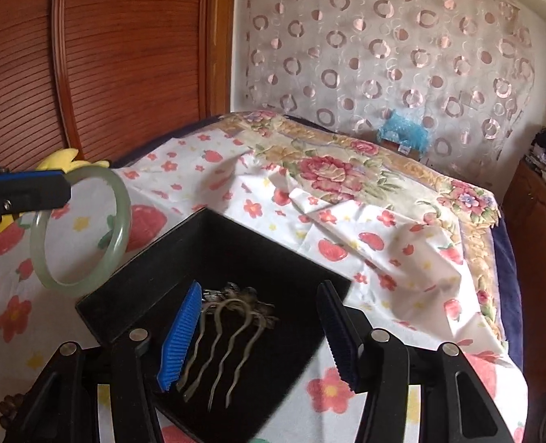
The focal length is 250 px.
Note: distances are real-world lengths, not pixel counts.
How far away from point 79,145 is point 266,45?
166.6cm

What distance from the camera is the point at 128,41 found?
638 millimetres

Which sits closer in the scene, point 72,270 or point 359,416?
point 359,416

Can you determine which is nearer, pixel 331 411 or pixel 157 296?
pixel 331 411

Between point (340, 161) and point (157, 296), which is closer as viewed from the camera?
point (157, 296)

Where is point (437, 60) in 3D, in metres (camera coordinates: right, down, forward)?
(1.133, -1.087, 1.175)

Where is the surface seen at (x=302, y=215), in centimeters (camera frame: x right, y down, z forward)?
(8.5, -1.8, 71.8)

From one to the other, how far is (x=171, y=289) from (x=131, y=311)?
4.0 centimetres

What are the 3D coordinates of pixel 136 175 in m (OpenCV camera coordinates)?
(-0.385, -0.133, 0.631)

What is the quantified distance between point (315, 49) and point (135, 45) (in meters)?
1.357

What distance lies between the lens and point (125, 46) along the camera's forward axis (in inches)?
25.23

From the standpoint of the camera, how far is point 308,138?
116.2 cm

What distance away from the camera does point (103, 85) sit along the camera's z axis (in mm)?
649

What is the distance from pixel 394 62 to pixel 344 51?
1.185ft

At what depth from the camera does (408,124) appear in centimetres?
153.5

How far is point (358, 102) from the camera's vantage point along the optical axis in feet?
5.419

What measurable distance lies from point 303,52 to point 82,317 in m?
2.035

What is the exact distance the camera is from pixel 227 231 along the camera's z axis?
18.6cm

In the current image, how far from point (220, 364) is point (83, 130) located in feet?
2.964

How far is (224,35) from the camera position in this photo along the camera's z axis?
165.0cm

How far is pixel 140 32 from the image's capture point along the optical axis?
0.656 meters

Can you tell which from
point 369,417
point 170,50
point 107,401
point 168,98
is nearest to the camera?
point 369,417

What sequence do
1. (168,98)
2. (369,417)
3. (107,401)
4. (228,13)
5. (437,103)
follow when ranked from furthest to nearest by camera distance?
1. (228,13)
2. (437,103)
3. (168,98)
4. (107,401)
5. (369,417)
